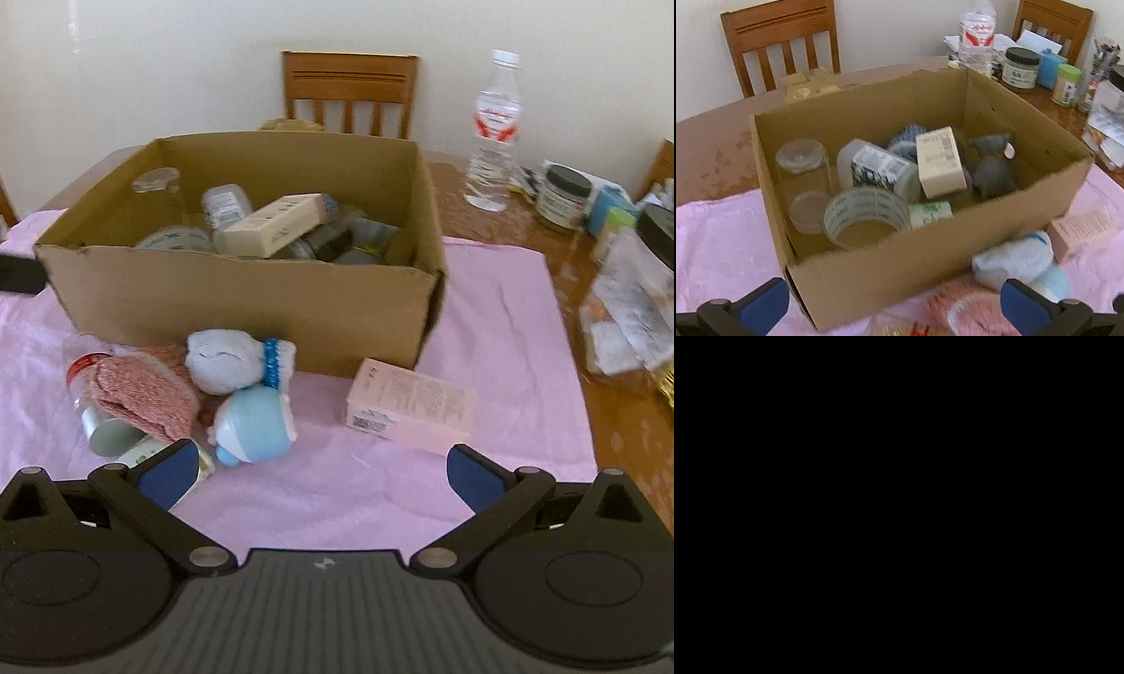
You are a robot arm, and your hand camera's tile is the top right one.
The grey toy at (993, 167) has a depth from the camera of 0.355m.
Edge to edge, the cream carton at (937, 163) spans 0.041m.
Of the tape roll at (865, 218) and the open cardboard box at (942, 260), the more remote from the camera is the tape roll.
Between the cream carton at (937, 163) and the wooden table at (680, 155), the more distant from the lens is the wooden table.
